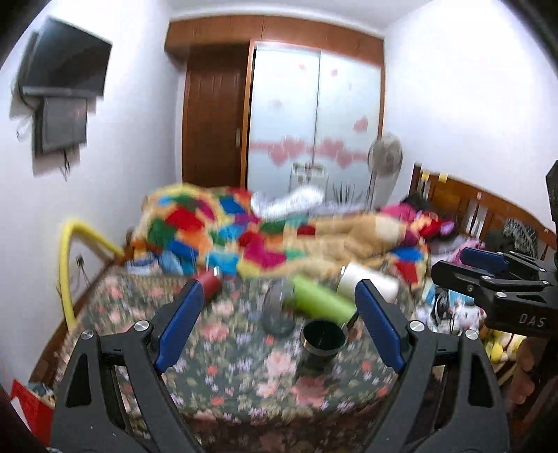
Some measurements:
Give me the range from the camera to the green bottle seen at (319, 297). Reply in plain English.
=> The green bottle seen at (319, 297) sits about 408 mm away.
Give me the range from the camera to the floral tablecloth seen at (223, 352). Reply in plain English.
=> The floral tablecloth seen at (223, 352) sits about 333 mm away.
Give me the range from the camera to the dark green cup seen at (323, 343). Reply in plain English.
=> The dark green cup seen at (323, 343) sits about 323 mm away.
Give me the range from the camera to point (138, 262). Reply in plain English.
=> Point (138, 262) sits about 705 mm away.
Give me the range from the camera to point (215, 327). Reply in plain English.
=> Point (215, 327) sits about 387 mm away.
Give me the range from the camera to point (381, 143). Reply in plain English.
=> Point (381, 143) sits about 1720 mm away.
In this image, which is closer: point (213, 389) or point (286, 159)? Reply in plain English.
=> Point (213, 389) is the nearer one.
